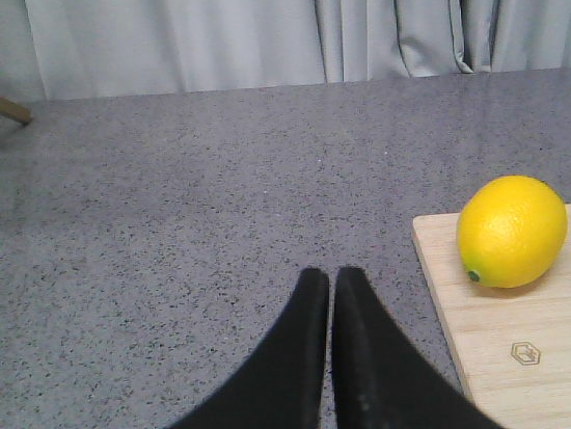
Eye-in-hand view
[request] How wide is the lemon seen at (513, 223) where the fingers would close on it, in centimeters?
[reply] 6.9 cm
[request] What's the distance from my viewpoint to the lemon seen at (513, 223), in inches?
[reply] 13.0 in
